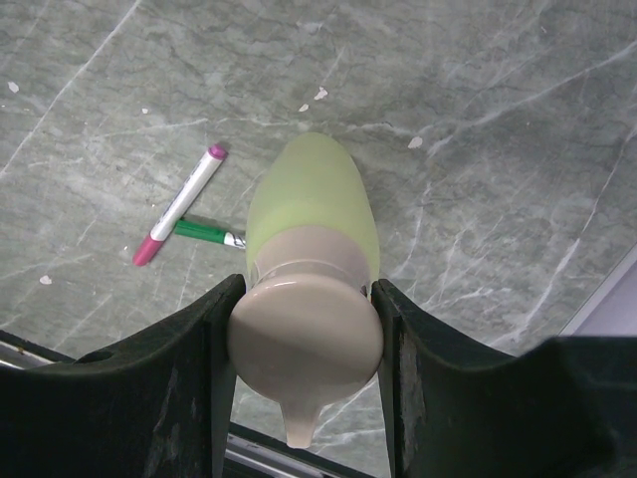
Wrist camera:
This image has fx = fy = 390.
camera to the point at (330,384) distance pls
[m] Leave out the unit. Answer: 0.119
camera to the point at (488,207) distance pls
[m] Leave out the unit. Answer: 0.304
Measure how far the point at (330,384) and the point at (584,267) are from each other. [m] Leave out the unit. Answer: 0.292
